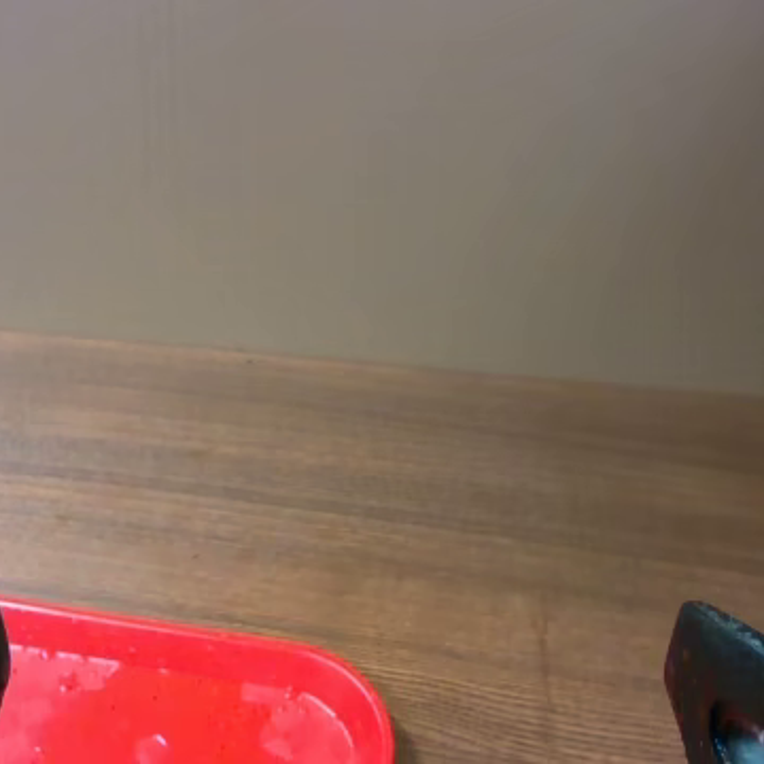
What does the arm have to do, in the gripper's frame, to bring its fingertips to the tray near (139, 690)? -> 87 mm left; 176 mm down; 143 mm forward
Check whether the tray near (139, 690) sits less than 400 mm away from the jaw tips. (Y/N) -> Y
